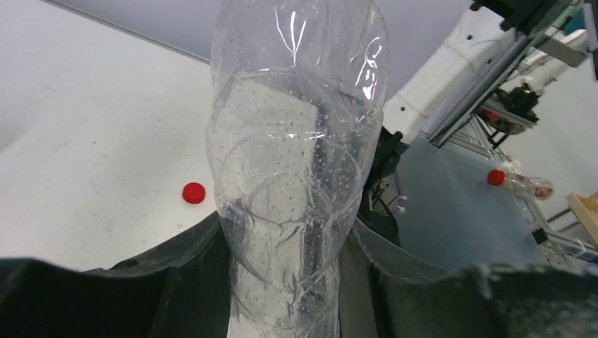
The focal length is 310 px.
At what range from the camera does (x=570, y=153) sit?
203.6 centimetres

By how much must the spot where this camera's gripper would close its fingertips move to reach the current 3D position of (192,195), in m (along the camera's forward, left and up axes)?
(0.288, 0.146, -0.016)

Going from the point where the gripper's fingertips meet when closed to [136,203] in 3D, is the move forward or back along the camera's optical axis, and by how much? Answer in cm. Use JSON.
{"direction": "forward", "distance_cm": 25.8}

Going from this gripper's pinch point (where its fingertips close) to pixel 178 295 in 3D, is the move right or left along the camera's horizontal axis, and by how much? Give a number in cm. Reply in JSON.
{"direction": "left", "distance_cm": 2.1}

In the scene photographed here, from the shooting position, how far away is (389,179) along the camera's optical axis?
640mm

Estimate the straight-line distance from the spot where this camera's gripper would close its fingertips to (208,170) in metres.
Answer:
0.365

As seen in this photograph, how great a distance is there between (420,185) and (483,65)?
12.48 inches

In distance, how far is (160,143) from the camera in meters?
0.488

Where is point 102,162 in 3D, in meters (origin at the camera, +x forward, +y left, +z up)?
(0.429, 0.276, 0.015)

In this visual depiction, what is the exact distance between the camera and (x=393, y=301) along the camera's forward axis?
53 millimetres

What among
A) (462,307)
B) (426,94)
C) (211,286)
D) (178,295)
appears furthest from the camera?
(426,94)

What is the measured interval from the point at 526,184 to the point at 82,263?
3.042ft

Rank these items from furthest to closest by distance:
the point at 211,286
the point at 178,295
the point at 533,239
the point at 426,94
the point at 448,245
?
the point at 533,239, the point at 448,245, the point at 426,94, the point at 211,286, the point at 178,295

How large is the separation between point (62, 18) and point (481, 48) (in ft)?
2.469

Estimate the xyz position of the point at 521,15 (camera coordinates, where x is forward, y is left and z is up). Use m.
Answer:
(0.360, -0.268, 0.188)

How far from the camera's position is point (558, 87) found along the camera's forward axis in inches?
82.90

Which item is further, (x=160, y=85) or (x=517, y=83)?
(x=517, y=83)

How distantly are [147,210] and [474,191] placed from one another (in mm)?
707

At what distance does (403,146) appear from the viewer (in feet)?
1.509

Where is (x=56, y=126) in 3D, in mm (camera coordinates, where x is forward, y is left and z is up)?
(439, 352, 68)

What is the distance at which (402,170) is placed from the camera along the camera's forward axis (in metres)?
0.677

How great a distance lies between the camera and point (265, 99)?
83 millimetres

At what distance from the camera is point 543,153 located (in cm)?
217.8

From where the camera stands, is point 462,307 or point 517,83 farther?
point 517,83

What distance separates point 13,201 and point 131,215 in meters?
0.127

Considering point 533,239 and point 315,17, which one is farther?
point 533,239

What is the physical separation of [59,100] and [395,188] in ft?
2.007
